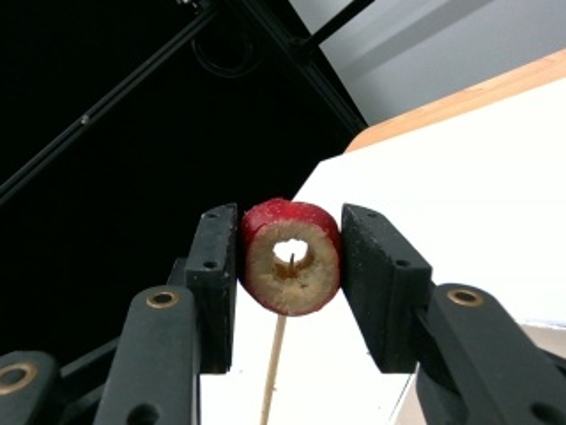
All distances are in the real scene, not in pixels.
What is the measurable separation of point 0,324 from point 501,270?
4.038 ft

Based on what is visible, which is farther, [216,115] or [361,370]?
[216,115]

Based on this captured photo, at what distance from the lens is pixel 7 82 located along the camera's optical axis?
1.033m

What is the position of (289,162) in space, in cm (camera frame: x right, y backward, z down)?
(2.2, -153.5, -20.0)

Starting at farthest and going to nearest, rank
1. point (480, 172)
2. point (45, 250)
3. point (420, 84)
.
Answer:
point (420, 84), point (45, 250), point (480, 172)

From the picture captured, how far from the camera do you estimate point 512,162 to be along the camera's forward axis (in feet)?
0.976

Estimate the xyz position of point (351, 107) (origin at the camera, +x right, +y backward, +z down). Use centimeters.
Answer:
(26.9, -155.8, -42.1)

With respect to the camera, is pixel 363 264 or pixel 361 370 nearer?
pixel 363 264

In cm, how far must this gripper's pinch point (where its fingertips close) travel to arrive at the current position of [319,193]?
41.0

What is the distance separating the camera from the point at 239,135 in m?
1.427

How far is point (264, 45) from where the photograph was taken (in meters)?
1.390

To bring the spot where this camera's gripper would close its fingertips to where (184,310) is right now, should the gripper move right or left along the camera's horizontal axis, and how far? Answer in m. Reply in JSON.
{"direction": "left", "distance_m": 0.018}

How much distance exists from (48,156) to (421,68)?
1.351 m

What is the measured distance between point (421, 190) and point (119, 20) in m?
1.238

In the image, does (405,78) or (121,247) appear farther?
(405,78)

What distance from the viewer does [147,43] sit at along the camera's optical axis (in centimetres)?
125.8

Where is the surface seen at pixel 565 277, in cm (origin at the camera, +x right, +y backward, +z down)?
(14.3, -20.5, 3.3)

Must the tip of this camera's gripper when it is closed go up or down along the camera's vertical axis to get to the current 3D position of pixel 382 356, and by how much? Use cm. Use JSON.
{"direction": "down", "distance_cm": 2.2}

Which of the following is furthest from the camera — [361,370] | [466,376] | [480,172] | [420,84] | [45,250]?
[420,84]

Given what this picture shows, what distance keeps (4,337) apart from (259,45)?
1250 millimetres

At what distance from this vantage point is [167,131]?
1283 millimetres

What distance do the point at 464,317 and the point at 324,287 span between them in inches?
1.47

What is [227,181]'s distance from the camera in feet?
4.567

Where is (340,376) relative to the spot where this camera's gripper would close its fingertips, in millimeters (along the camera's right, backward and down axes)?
(37, -147, 101)

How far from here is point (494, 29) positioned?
4.369ft

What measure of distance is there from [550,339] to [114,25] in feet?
4.558

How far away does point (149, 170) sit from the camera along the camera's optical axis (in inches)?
48.92
